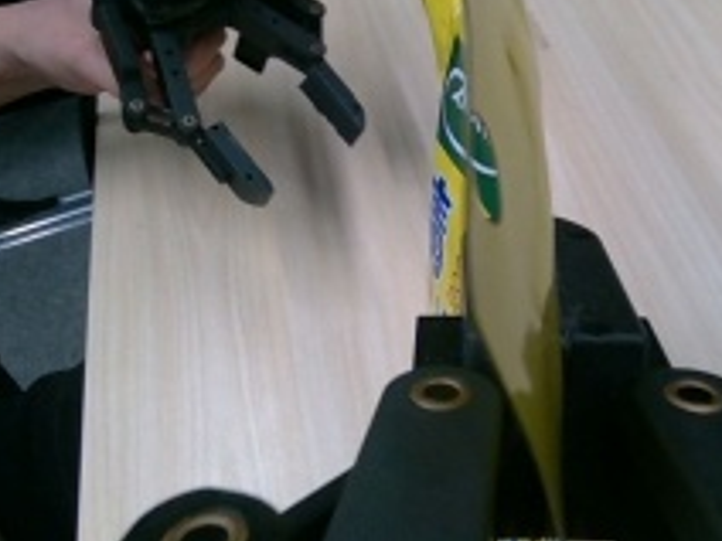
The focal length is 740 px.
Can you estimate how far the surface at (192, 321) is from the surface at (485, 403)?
Roughly 33.9 centimetres.
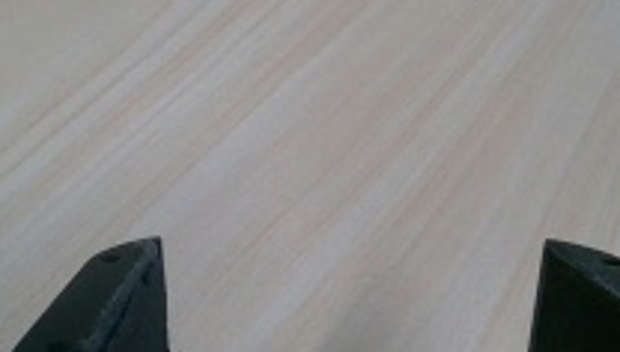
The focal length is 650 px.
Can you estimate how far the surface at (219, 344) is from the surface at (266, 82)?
Roughly 8.3 centimetres.
